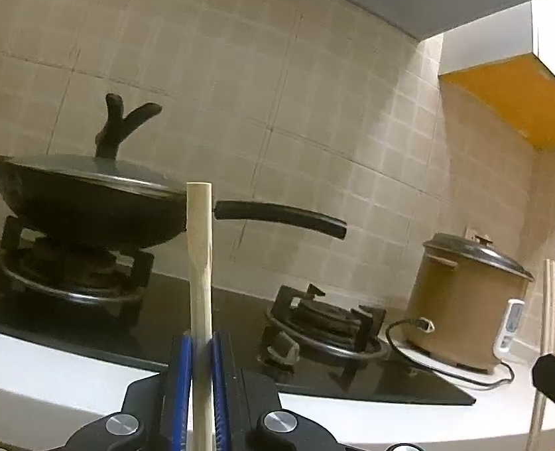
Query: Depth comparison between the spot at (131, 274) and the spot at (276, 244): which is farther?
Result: the spot at (276, 244)
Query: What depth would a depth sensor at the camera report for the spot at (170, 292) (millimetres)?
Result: about 642 millimetres
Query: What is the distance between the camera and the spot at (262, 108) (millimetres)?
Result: about 885 millimetres
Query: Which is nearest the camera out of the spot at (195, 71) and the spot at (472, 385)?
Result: the spot at (472, 385)
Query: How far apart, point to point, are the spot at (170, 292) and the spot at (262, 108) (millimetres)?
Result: about 464 millimetres
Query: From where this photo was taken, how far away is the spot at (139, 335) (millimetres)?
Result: about 410 millimetres
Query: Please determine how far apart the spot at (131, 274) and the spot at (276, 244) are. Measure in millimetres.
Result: about 426 millimetres
